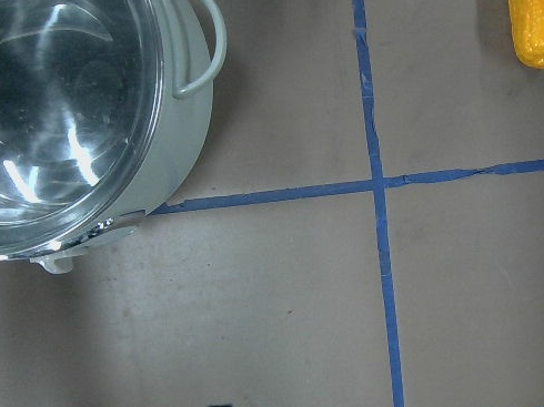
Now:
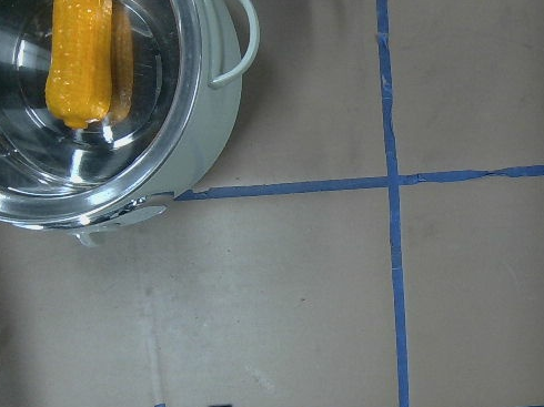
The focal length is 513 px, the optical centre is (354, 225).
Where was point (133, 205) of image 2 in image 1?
[100, 229]
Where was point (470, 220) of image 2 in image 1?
[459, 221]
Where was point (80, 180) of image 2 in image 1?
[43, 201]
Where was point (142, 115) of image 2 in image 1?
[105, 130]
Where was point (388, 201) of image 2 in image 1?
[373, 205]
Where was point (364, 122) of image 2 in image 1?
[345, 124]
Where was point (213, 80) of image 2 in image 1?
[180, 90]
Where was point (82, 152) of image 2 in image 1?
[43, 171]
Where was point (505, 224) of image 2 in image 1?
[496, 224]
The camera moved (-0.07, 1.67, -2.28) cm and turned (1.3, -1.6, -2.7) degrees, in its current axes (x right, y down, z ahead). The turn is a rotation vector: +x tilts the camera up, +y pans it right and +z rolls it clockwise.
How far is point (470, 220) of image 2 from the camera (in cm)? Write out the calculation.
Same point in image 1: (459, 221)
Lens distortion: small
With the camera's turn undone = (459, 221) rotated by (-1.3, 1.6, 2.7) degrees = (474, 238)
Parallax in y = 238 - 220 = 18 px
Pixels from centre = 238 - 225 = 13 px
Depth = (focal length * move down - pixels from centre * move ahead) / parallax = (513 * 1.67 - 13 * (-2.28)) / 18 = (856.71 - (-29.64)) / 18 = 886.35 / 18 = 49.2 cm
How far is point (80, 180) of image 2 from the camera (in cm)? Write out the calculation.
Same point in image 1: (43, 201)
Lens distortion: small
With the camera's turn undone = (43, 201) rotated by (-1.3, 1.6, 2.7) degrees = (64, 199)
Parallax in y = 199 - 180 = 19 px
Pixels from centre = 199 - 225 = -26 px
Depth = (focal length * move down - pixels from centre * move ahead) / parallax = (513 * 1.67 - (-26) * (-2.28)) / 19 = (856.71 - 59.28) / 19 = 797.43 / 19 = 42.0 cm
